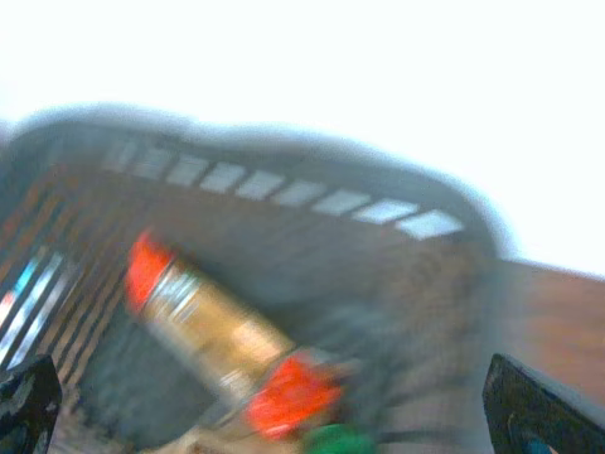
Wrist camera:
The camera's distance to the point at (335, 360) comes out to 48.5 centimeters.
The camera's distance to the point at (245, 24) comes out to 38.4 centimeters.
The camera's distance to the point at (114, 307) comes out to 53.7 centimeters.
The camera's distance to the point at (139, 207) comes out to 46.4 centimeters.
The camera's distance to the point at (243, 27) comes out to 38.6 centimeters.
